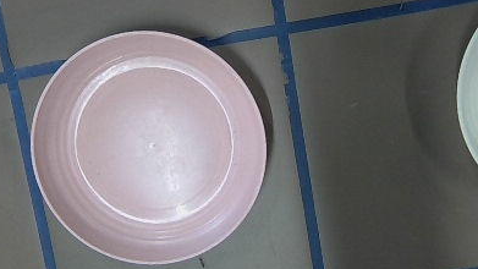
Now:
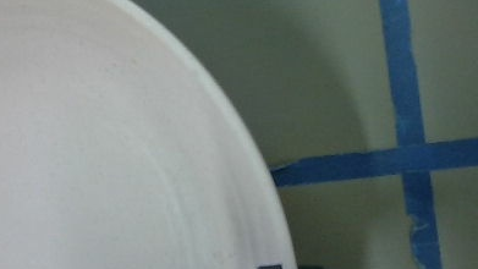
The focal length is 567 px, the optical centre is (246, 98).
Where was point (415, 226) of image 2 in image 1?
[282, 57]
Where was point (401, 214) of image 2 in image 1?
[277, 53]
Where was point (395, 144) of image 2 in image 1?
[273, 23]
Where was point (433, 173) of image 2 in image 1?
[290, 35]
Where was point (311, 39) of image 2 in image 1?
out of view
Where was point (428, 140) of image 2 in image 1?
[287, 20]
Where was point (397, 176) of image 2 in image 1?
[275, 37]
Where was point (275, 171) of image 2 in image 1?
[222, 38]
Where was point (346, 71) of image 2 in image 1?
out of view
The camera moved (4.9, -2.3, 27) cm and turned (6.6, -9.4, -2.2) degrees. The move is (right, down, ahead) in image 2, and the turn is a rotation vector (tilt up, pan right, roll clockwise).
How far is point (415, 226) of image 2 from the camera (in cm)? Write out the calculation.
Same point in image 1: (282, 57)
Lens distortion: small
Without the rotation = (282, 57) rotated by (-6.6, 9.4, 2.2) degrees = (378, 126)
Parallax in y = 126 − 226 = -100 px
Pixels from centre = 126 − 98 = 28 px
Depth = (focal length × move down − pixels from centre × move ahead) ÷ parallax = (567 × (-2.3) − 28 × 27) ÷ (-100) = (-1304.1 − 756) ÷ (-100) = -2060.1 ÷ (-100) = 20.6 cm
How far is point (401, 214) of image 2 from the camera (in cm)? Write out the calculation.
Same point in image 1: (277, 53)
Lens distortion: small
Without the rotation = (277, 53) rotated by (-6.6, 9.4, 2.2) degrees = (372, 121)
Parallax in y = 121 − 214 = -93 px
Pixels from centre = 121 − 98 = 23 px
Depth = (focal length × move down − pixels from centre × move ahead) ÷ parallax = (567 × (-2.3) − 23 × 27) ÷ (-93) = (-1304.1 − 621) ÷ (-93) = -1925.1 ÷ (-93) = 20.7 cm
